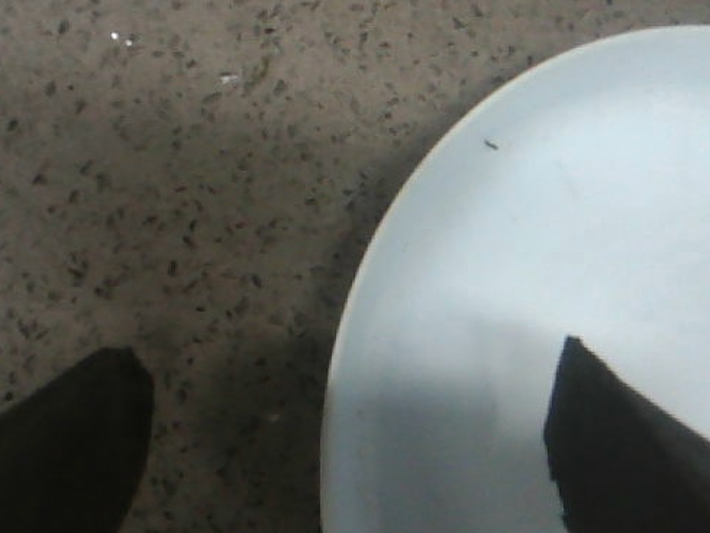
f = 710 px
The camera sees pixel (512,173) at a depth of one hundred fifty-seven millimetres.
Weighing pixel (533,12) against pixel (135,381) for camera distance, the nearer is pixel (135,381).
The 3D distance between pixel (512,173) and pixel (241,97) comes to sixty-three millimetres.
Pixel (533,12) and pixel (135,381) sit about one hundred thirty-one millimetres from each other.
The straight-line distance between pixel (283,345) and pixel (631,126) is ninety-five millimetres.
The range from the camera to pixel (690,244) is one hundred seventy-one millimetres.
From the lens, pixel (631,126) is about one hundred sixty-six millimetres away.
